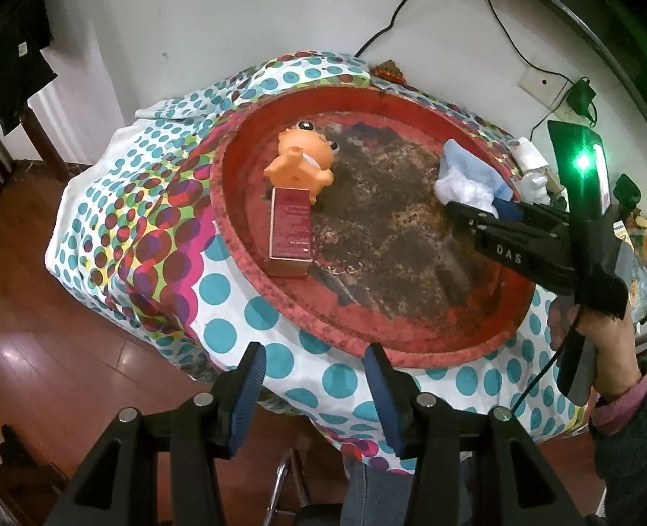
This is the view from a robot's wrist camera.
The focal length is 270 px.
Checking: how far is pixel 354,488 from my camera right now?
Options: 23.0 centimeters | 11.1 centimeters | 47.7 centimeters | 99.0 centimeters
23.0 centimeters
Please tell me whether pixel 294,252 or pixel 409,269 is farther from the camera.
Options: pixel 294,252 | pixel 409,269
pixel 409,269
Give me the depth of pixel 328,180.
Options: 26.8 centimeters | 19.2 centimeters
19.2 centimeters
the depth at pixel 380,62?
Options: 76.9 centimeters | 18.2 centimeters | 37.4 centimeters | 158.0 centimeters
37.4 centimeters
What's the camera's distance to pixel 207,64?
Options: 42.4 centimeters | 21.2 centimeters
42.4 centimeters
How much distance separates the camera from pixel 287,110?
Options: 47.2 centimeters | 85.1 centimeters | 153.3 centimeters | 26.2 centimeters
26.2 centimeters
